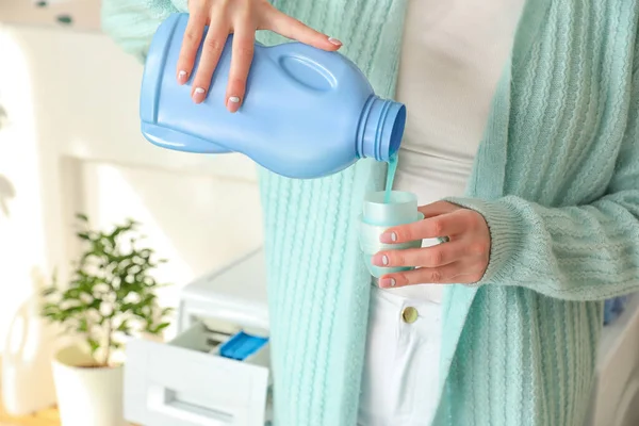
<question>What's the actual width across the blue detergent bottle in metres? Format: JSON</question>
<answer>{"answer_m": 0.13}</answer>
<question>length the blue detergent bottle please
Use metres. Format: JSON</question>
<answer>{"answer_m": 0.27}</answer>
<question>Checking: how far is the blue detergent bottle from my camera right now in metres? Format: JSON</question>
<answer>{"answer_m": 1.28}</answer>
